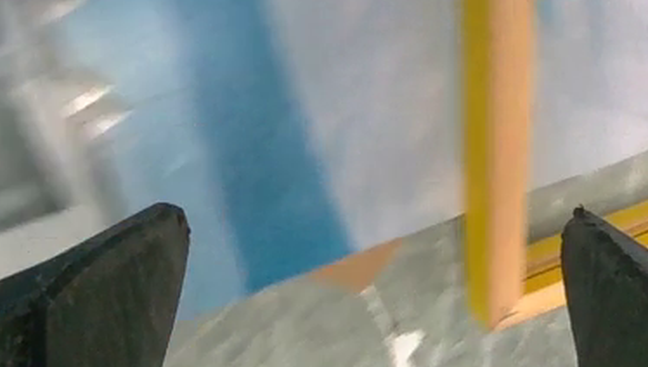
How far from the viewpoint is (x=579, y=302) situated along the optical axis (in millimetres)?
129

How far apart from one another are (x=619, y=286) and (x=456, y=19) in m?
0.140

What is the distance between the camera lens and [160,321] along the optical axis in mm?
138

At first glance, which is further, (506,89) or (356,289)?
(356,289)

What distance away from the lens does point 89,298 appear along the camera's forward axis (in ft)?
0.353

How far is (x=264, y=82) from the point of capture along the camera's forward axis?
222mm

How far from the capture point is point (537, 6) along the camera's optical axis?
23.4 centimetres

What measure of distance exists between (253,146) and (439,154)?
66mm

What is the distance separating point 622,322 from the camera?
4.07 inches

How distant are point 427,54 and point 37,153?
0.385 ft

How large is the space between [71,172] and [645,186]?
0.227m

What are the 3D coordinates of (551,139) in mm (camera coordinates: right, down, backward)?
(87, -17, -276)

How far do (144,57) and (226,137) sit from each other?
0.114ft

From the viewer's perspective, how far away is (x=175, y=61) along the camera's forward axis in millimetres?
212

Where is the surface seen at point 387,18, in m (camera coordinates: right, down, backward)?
(0.019, -0.050, -0.221)

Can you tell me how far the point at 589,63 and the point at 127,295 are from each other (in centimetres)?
19.6

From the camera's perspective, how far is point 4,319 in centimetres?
9.2

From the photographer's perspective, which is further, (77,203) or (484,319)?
(484,319)

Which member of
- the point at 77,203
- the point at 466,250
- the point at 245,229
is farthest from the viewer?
the point at 466,250

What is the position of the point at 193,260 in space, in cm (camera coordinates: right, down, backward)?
(-4.2, 2.5, -25.2)

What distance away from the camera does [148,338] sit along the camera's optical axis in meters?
0.131

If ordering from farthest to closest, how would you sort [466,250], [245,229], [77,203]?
[466,250]
[245,229]
[77,203]

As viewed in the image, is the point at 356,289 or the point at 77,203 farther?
the point at 356,289
